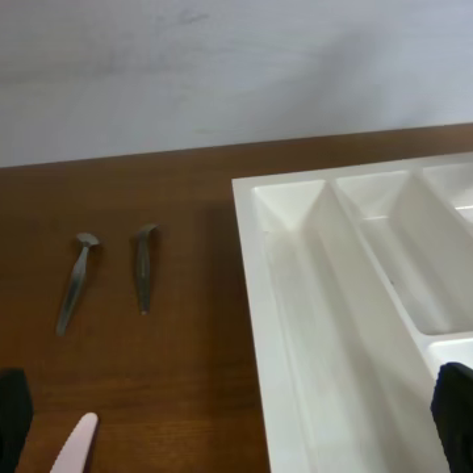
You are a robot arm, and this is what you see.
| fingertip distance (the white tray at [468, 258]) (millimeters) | 288 |
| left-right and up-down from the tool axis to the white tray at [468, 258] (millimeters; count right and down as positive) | (176, 83) |
